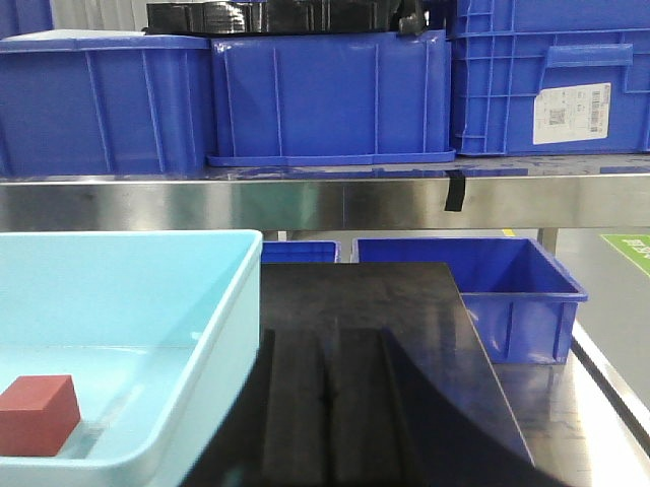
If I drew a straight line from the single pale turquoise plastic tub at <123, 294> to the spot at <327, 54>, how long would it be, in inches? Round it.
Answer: 17 inches
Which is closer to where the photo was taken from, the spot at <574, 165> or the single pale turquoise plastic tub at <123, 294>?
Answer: The single pale turquoise plastic tub at <123, 294>
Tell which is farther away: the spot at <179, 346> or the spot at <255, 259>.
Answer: The spot at <179, 346>
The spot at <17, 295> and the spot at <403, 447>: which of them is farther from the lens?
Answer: The spot at <17, 295>
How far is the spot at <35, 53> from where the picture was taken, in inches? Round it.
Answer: 23 inches
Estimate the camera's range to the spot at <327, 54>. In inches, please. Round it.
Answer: 27 inches
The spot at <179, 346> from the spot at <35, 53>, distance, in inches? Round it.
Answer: 16 inches
